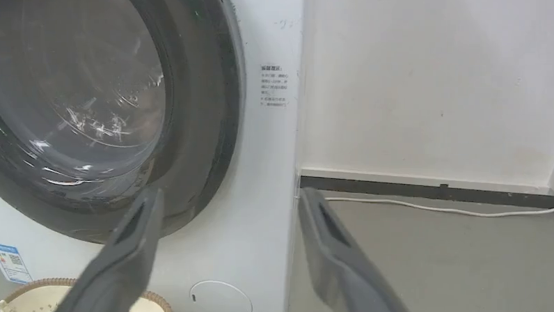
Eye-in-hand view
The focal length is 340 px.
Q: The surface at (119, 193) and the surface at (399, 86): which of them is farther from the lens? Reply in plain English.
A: My answer is the surface at (399, 86).
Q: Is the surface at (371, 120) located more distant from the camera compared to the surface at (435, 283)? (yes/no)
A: Yes.
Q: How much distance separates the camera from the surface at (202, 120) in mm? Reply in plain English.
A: It's about 377 mm away.
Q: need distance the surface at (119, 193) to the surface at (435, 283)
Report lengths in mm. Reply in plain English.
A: Just about 677 mm.
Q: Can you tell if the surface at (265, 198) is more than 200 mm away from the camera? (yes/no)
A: Yes.
